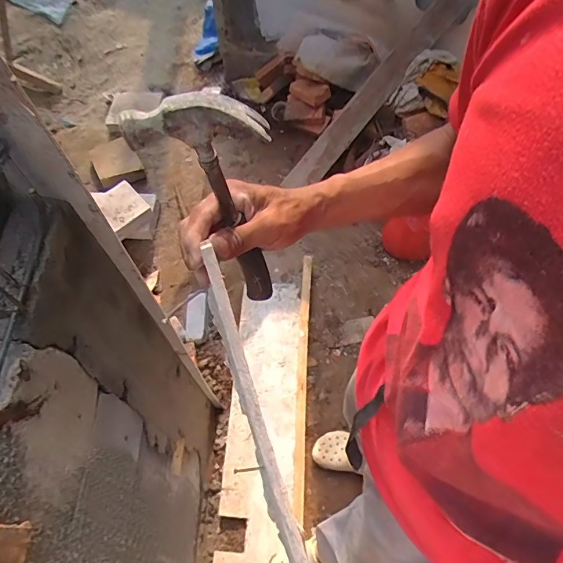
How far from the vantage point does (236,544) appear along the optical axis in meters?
1.162

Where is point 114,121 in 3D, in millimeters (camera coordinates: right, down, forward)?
(-801, -768, 2011)

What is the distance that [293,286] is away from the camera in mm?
1496

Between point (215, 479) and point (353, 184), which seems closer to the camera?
point (353, 184)

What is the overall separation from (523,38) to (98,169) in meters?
1.844

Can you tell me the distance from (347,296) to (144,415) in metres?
0.968

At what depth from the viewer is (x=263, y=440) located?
0.993 ft

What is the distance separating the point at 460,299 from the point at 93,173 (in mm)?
1844

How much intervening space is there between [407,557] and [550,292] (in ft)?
1.454

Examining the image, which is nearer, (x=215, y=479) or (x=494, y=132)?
(x=494, y=132)

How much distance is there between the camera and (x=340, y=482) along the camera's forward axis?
3.925 ft

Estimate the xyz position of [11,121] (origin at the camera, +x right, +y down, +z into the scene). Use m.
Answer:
(-0.283, -0.168, 0.438)

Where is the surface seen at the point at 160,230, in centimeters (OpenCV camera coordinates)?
(-51.1, -21.7, 176.8)

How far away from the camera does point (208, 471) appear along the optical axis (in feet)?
4.189

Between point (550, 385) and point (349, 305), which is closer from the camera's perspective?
point (550, 385)

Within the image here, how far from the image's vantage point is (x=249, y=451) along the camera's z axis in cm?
127.1

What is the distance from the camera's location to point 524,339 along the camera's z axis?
214mm

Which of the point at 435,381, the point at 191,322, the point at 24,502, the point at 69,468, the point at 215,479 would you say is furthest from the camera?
the point at 191,322

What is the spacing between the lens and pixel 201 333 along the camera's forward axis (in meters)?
1.508

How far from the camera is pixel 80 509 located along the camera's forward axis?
0.520m

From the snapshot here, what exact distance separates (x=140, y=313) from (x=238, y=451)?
763 millimetres

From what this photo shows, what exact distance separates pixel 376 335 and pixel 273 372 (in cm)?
89.3

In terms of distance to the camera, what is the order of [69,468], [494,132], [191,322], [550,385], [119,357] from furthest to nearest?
[191,322] → [119,357] → [69,468] → [494,132] → [550,385]
